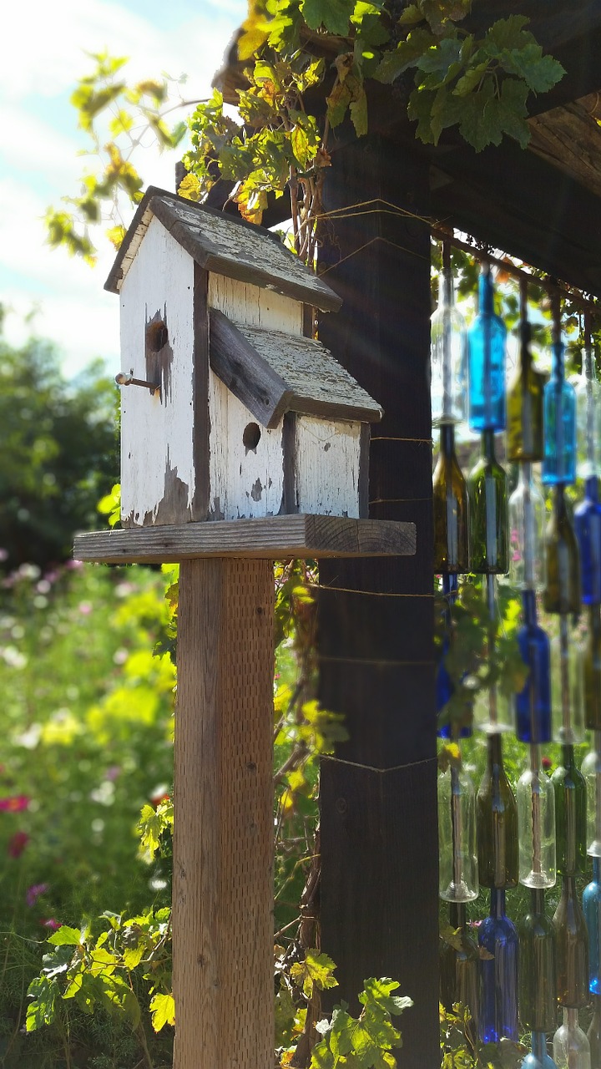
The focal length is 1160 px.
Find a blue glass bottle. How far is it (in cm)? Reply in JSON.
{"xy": [486, 361], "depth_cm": 197.4}
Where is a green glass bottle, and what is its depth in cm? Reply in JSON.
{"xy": [497, 823], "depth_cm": 208.2}
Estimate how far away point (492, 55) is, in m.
1.676
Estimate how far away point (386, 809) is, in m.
1.812
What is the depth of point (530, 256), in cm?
233.7
